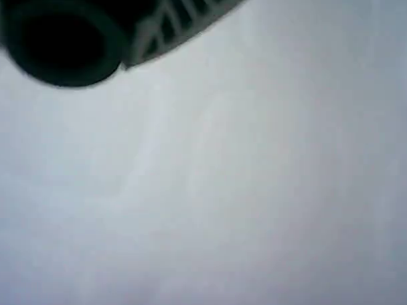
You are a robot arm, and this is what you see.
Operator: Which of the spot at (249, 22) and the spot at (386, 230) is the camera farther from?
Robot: spot at (386, 230)
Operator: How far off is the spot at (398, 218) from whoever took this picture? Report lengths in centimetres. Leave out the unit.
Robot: 25.0
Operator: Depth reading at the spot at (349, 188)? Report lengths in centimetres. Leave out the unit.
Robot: 24.2
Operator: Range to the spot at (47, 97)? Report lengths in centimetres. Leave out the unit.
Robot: 22.1
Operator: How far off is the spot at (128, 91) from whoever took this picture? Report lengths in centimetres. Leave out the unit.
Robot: 21.9
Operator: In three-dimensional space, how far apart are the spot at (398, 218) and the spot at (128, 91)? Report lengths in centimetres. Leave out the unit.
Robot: 23.5
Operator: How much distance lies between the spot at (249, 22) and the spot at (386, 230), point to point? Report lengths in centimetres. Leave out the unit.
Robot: 19.9
